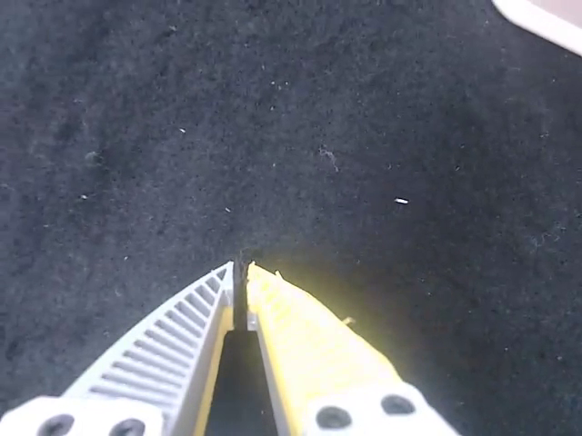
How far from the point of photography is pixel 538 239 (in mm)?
147

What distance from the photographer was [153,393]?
0.077 metres

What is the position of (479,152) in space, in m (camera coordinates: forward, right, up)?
(0.145, 0.069, 0.021)

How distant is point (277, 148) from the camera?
0.135 metres

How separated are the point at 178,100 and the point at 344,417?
0.332ft

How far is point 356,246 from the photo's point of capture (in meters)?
0.137

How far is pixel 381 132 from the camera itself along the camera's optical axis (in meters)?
0.140

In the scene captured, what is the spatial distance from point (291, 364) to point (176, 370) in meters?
0.023

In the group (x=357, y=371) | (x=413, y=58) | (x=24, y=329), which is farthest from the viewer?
(x=413, y=58)

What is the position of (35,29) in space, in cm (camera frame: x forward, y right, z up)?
(12.4, -7.4, 5.5)

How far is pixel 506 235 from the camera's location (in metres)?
0.145

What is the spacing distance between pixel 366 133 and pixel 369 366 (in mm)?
81

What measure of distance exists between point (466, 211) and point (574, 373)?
7.1 cm

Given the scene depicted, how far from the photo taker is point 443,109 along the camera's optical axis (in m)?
0.144

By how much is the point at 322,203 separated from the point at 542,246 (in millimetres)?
81

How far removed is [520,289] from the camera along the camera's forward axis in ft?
0.476

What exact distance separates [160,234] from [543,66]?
14.7 centimetres

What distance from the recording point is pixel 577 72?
152mm

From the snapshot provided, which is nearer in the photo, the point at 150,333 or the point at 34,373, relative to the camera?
the point at 150,333

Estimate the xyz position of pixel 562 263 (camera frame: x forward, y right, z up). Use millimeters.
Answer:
(148, 100, -18)

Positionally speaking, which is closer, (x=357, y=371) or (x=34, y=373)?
(x=357, y=371)

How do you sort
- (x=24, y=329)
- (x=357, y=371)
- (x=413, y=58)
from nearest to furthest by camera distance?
(x=357, y=371) < (x=24, y=329) < (x=413, y=58)

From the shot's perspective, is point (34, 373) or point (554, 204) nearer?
point (34, 373)
